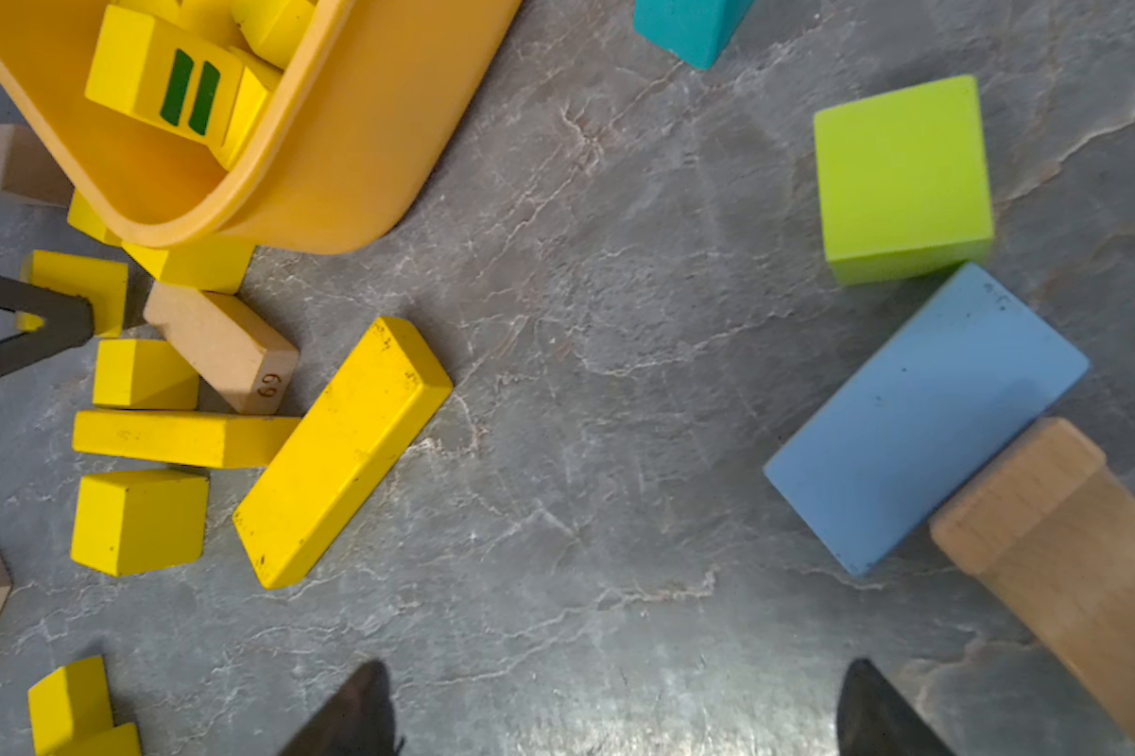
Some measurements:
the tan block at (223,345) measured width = 2.9 centimetres.
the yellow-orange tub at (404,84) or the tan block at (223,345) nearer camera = The yellow-orange tub.
